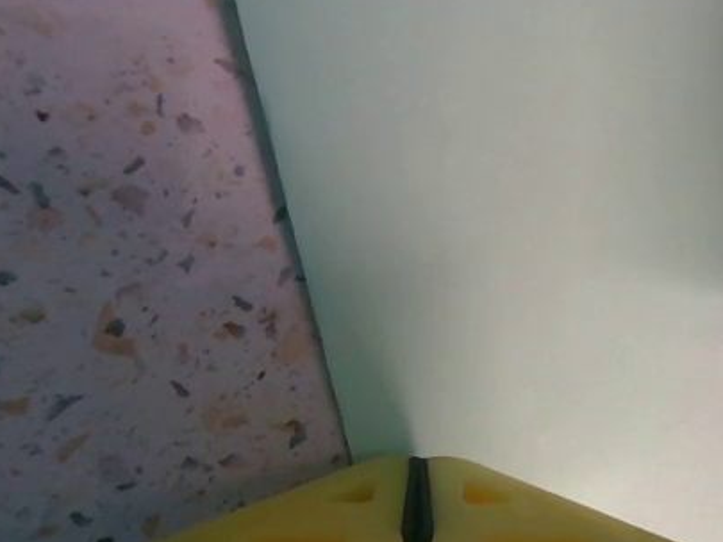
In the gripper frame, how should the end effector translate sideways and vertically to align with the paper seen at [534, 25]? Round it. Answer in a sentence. The sideways and vertical offset from the gripper's axis to the paper seen at [534, 25] is 0.02 m to the right and 0.06 m up.
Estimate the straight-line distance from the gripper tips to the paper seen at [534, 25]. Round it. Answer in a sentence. Measured from the fingertips, the paper is 0.06 m away.
